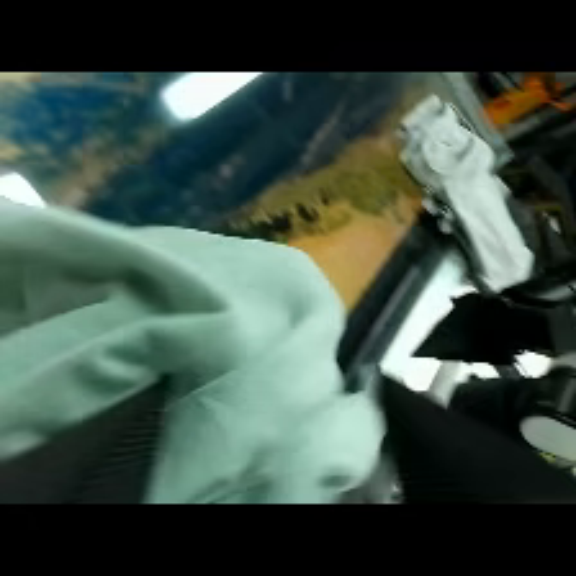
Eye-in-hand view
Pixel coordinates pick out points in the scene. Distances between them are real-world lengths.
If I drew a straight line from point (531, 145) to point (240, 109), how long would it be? 1231 mm
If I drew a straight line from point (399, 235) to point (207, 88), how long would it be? 319 mm
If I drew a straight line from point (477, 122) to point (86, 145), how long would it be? 710 mm
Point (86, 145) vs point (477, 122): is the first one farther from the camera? no
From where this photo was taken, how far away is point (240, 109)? 701 mm
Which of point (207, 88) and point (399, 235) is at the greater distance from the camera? point (399, 235)
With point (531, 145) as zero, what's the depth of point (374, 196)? -855 mm
